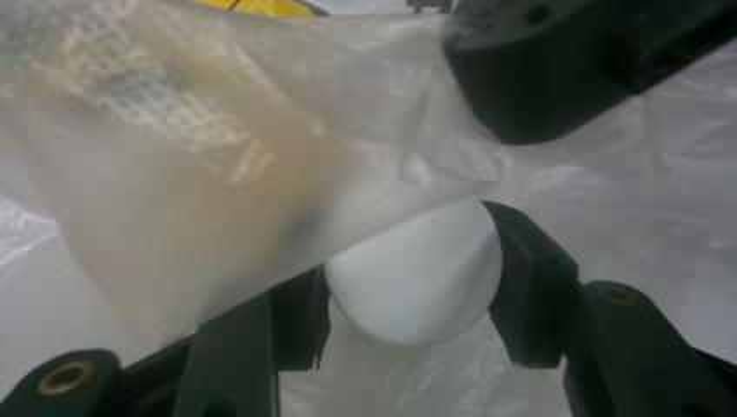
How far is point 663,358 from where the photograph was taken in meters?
0.05

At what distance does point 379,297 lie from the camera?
0.09 m

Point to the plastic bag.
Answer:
[174, 157]

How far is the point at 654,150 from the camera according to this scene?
214 mm

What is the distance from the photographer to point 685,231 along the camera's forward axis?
0.19m

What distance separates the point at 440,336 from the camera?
0.08m

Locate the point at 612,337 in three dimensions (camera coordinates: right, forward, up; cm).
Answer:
(3.7, 5.6, -1.9)

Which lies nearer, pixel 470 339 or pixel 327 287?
pixel 327 287

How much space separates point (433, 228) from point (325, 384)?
0.08 meters

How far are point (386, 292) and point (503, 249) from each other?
2.8 cm

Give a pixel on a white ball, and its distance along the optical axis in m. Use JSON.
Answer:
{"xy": [416, 273], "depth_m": 0.085}

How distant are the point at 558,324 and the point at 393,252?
36 mm

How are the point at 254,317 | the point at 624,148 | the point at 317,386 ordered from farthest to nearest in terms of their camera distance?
the point at 624,148 → the point at 317,386 → the point at 254,317

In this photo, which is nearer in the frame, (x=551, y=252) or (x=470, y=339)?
(x=551, y=252)

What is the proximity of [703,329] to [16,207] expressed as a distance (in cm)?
29.9

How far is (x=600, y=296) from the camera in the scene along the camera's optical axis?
0.215 feet

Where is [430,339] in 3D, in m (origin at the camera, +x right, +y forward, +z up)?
(0.013, 0.081, -0.028)

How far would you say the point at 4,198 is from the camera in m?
0.16

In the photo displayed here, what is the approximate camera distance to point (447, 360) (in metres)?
0.14
